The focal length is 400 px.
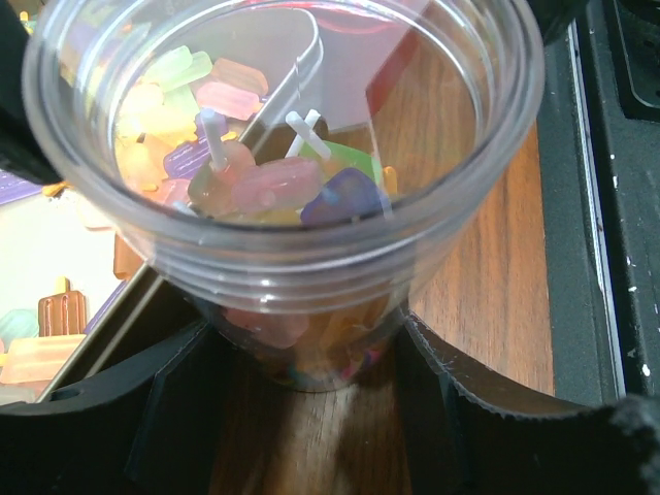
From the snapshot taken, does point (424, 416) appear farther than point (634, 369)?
No

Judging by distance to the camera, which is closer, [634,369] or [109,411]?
[109,411]

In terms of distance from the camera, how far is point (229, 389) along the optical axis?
14.6 cm

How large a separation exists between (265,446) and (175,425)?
63 mm

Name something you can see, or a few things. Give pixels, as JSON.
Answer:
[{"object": "clear cup", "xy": [454, 206]}]

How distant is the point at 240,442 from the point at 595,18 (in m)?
0.310

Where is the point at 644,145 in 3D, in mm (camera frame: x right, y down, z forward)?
(158, -54, 205)

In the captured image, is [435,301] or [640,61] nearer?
[435,301]

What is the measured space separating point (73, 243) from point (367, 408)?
5.30 inches

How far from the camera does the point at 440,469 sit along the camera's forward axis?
0.079 meters

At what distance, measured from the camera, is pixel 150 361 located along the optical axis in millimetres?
92

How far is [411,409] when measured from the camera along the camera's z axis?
4.21 inches

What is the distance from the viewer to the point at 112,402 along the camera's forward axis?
65 mm

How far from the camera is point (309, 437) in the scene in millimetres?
140

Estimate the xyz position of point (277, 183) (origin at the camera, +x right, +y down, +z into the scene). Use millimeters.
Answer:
(-14, -16, 97)

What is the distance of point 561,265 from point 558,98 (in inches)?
4.47

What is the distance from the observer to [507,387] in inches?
3.13

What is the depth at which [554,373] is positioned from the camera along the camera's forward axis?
171 millimetres
